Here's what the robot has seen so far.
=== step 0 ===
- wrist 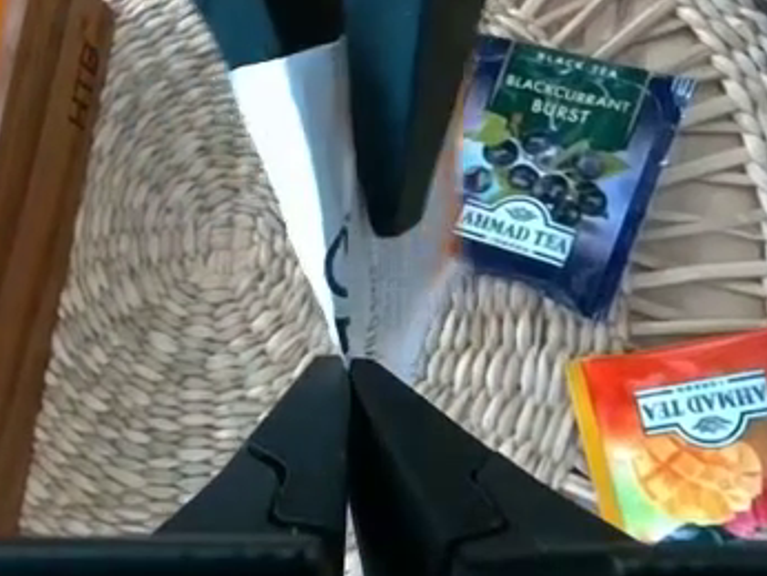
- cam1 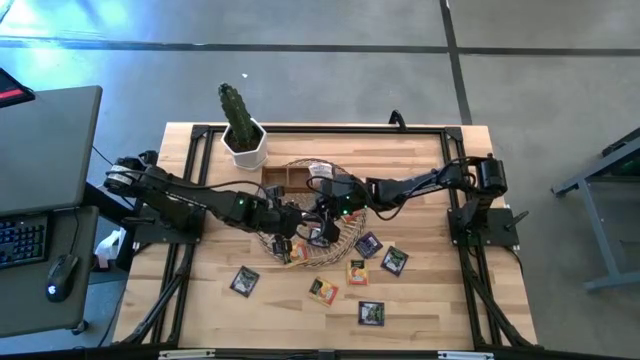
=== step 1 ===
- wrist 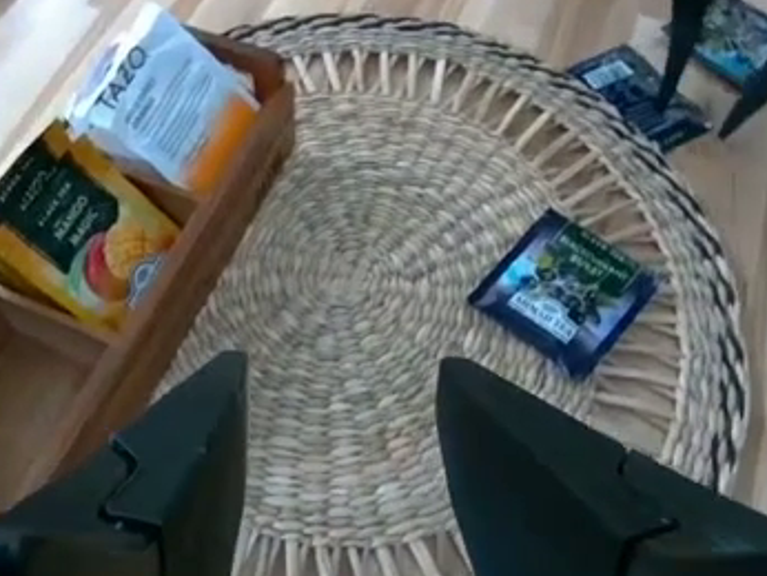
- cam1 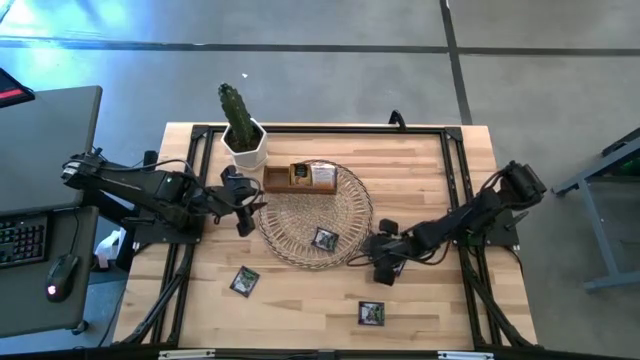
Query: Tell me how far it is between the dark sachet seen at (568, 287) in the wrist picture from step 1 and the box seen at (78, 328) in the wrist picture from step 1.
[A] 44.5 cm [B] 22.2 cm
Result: [B]
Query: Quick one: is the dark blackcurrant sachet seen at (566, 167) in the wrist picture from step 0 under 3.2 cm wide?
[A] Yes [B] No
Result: [B]
